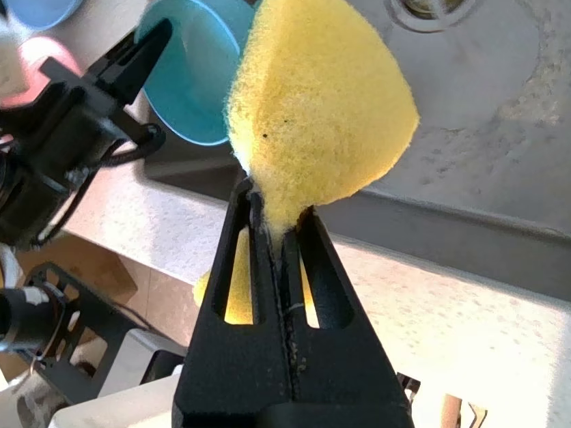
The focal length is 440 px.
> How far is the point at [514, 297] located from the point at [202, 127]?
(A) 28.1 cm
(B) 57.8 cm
(A)
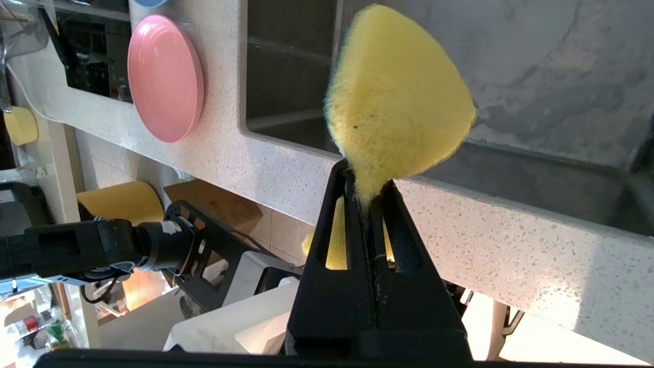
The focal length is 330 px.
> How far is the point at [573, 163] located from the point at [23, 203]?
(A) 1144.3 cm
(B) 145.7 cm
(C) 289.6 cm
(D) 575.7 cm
(B)
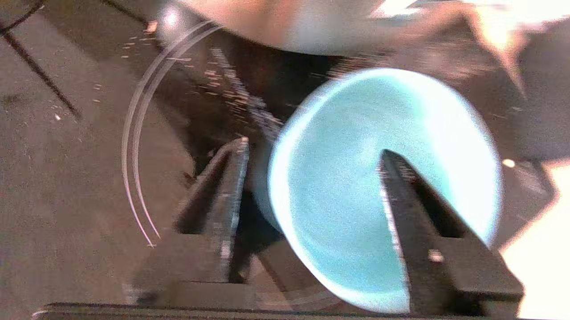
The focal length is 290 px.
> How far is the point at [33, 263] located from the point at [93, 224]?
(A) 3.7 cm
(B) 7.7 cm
(A)
